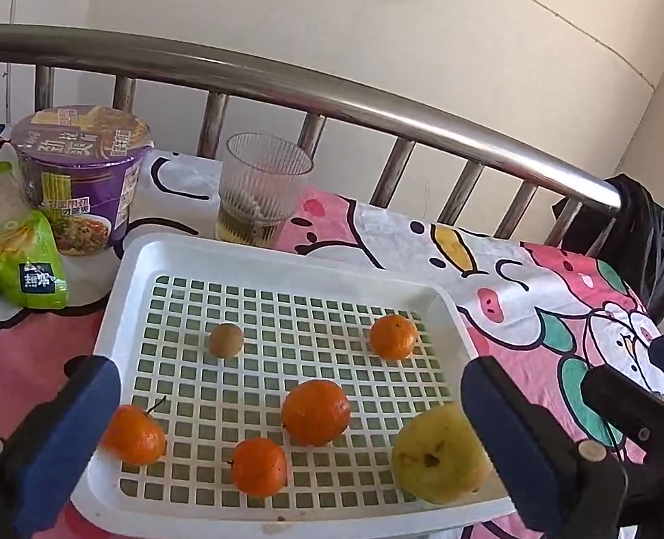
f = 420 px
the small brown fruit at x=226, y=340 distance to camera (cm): 29.9
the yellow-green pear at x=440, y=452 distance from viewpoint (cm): 23.6
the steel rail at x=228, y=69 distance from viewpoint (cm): 50.0
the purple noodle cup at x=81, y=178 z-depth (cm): 28.4
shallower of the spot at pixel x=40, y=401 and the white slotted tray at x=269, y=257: spot at pixel x=40, y=401
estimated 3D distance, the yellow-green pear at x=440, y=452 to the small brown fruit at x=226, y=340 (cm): 16.8
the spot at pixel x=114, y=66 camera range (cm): 46.5
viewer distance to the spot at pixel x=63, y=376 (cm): 25.1
